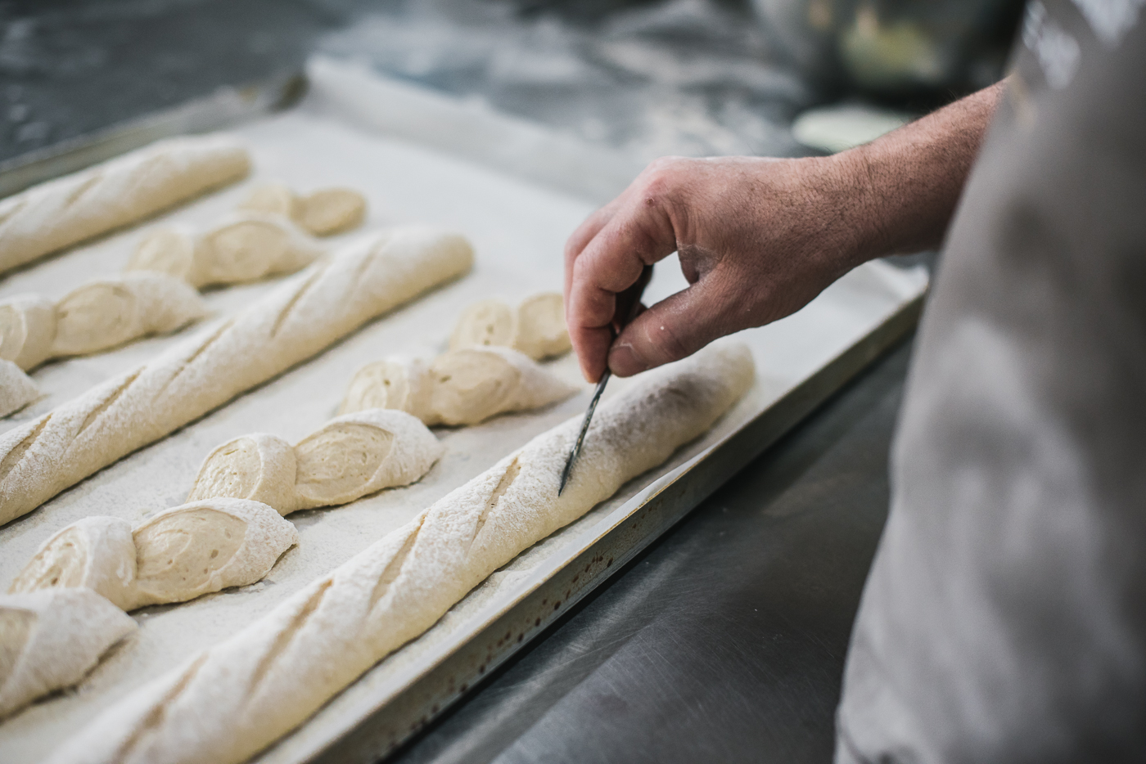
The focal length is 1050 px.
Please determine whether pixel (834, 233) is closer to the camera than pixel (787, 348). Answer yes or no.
Yes.
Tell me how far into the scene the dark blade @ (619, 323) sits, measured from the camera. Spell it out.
Twenty inches.
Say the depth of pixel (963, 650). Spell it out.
Twelve inches.
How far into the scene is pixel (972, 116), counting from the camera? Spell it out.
Nineteen inches.
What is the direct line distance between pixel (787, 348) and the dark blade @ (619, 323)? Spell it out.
Six inches.
